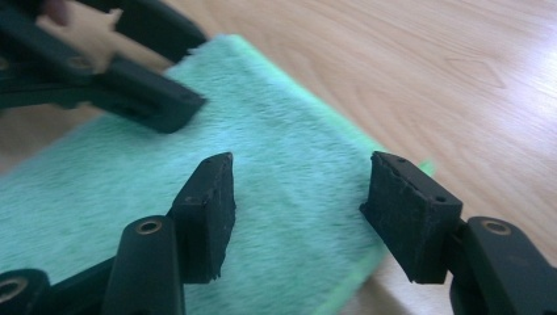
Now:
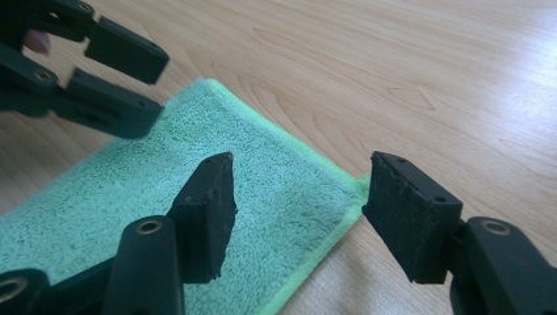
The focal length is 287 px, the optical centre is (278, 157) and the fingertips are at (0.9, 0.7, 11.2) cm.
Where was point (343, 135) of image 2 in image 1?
[393, 113]
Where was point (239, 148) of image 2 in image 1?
[267, 124]
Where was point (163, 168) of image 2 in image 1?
[176, 142]
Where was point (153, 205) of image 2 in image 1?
[163, 187]
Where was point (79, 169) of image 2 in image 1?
[76, 138]
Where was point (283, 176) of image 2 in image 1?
[322, 163]
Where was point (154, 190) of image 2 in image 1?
[165, 169]
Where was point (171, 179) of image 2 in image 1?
[184, 155]
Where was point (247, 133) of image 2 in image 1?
[278, 103]
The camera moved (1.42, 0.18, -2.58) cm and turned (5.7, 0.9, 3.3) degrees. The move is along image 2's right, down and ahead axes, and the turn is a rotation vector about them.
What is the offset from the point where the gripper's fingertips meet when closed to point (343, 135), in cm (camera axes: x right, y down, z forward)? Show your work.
In image 1: (393, 113)
Lens distortion: small
With the camera's turn undone = (393, 113) rotated by (-5.7, -0.9, -3.3) degrees = (385, 136)
Shift in x = 385 - 343 = 42 px
Pixels from centre = 385 - 278 = 107 px
Depth = (focal length · move right - pixels from centre · move ahead) / shift = (287 · 1.42 - 107 · (-2.58)) / 42 = (407.54 - (-276.06)) / 42 = 683.6 / 42 = 16.3 cm
Right of the camera = (x - centre x) · depth / focal length = (343 - 278) · 16.3 / 287 = 3.7 cm
Down from the camera = (y - centre y) · depth / focal length = (135 - 157) · 16.3 / 287 = -1.2 cm
From the fingertips = (right, down, depth) - fingertips = (3.7, -1.2, 16.3) - (0.9, 0.7, 11.2) = (2.8, -1.9, 5.1) cm
Is that point where the fingertips would close? no
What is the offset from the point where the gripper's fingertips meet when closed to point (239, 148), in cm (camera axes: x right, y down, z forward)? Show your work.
In image 1: (267, 124)
Lens distortion: small
With the camera's turn undone = (267, 124) rotated by (-5.7, -0.9, -3.3) degrees = (262, 153)
Shift in x = 262 - 239 = 23 px
Pixels from centre = 262 - 278 = -16 px
Depth = (focal length · move right - pixels from centre · move ahead) / shift = (287 · 1.42 - (-16) · (-2.58)) / 23 = (407.54 - 41.28) / 23 = 366.26 / 23 = 15.9 cm
Right of the camera = (x - centre x) · depth / focal length = (239 - 278) · 15.9 / 287 = -2.2 cm
Down from the camera = (y - centre y) · depth / focal length = (148 - 157) · 15.9 / 287 = -0.5 cm
From the fingertips = (right, down, depth) - fingertips = (-2.2, -0.5, 15.9) - (0.9, 0.7, 11.2) = (-3.1, -1.2, 4.7) cm
Is that point where the fingertips would close? no
